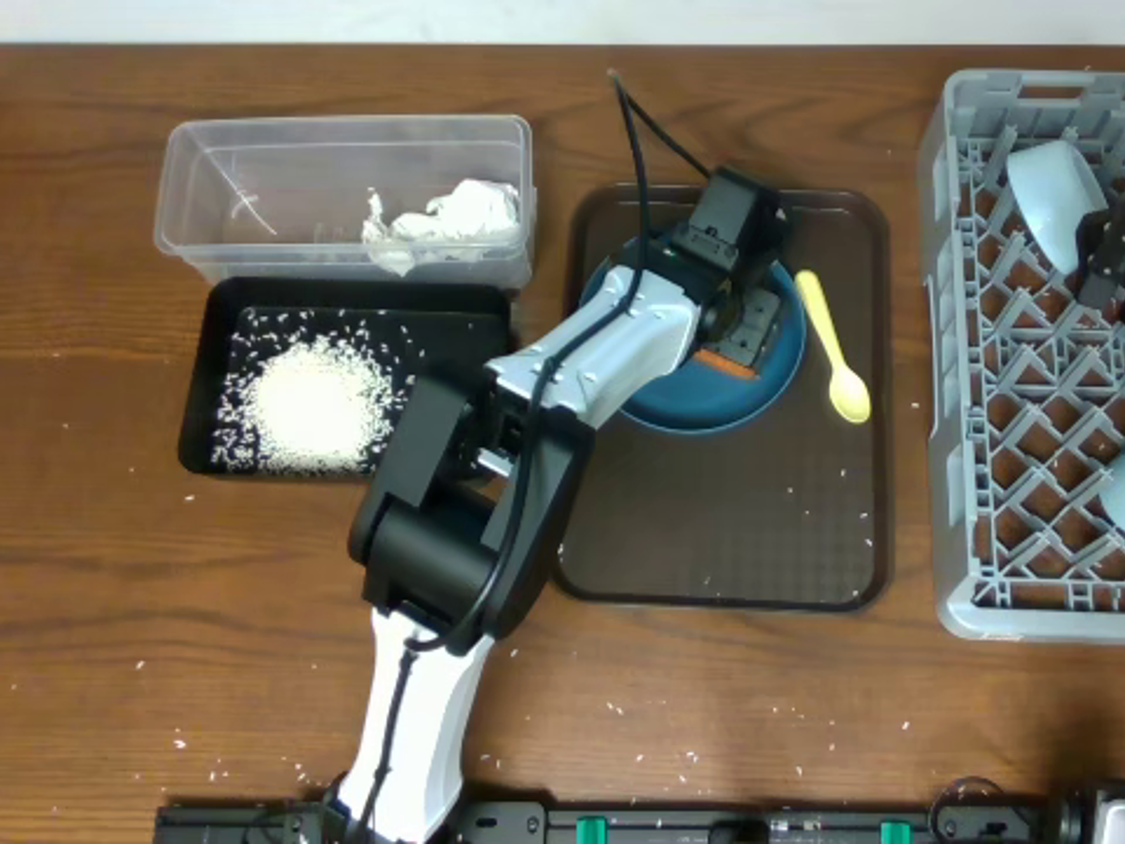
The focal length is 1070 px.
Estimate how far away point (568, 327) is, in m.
0.607
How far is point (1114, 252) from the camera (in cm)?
62.5
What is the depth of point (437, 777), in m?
0.661
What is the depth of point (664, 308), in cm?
65.4
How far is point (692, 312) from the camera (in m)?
0.667
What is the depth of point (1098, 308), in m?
0.650
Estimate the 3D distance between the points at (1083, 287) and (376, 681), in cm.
47.3
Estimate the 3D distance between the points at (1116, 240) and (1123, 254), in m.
0.011
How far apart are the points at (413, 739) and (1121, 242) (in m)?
0.500
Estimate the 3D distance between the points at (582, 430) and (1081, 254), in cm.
35.7
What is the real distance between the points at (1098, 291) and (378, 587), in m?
0.449
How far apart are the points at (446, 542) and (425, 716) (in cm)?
12.6
